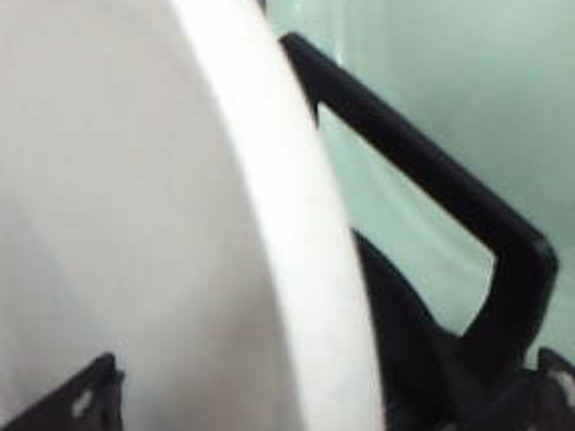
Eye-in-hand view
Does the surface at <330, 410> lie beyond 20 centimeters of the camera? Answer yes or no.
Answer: No
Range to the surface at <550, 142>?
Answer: 26.6 centimeters
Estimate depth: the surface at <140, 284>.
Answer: 18.9 centimeters
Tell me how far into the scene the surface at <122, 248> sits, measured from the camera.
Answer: 19.2 centimeters
